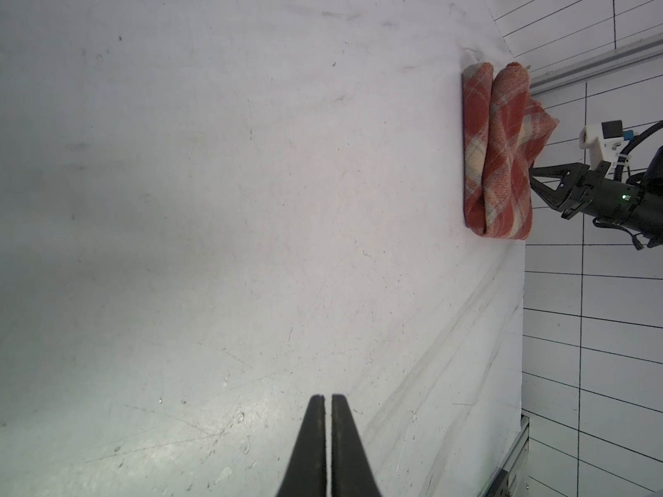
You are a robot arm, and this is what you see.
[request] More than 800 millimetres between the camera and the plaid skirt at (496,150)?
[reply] no
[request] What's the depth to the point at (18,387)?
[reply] 93 millimetres
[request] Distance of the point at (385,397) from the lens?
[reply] 260 millimetres
